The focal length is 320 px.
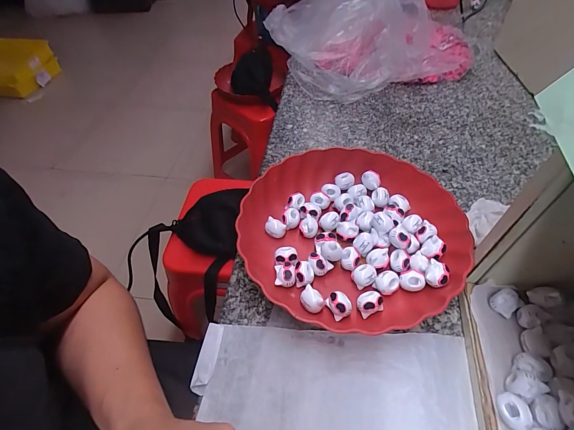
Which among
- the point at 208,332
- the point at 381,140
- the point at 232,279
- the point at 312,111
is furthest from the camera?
the point at 312,111

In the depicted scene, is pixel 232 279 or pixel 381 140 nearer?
pixel 232 279

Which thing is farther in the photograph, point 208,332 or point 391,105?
point 391,105

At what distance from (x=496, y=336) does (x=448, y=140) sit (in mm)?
356

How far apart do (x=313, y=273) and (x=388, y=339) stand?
9.7 centimetres

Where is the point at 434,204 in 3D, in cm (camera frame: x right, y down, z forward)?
(18.2, -1.3, 39.1)

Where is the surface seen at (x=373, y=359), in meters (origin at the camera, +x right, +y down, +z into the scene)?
(0.080, 0.133, 0.292)

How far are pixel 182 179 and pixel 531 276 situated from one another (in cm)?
176.5

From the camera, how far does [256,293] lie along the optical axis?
34.5cm

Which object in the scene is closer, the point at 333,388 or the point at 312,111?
the point at 333,388

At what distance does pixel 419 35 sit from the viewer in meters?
0.60

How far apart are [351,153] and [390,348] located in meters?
0.25

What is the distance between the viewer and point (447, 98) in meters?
0.65

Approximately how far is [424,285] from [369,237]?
7.6 centimetres

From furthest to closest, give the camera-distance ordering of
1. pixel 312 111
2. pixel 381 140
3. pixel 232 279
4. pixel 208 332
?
pixel 312 111 > pixel 381 140 > pixel 232 279 > pixel 208 332

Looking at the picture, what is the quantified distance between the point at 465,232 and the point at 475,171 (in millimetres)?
185

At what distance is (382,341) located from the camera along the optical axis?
0.30m

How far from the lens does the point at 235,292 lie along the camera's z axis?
1.138ft

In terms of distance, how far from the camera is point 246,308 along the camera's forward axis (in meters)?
0.34

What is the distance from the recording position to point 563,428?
0.24 m

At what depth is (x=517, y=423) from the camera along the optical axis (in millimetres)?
241

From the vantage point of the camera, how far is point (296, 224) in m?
0.39

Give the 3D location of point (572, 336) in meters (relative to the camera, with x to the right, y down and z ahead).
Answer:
(0.257, 0.110, 0.286)
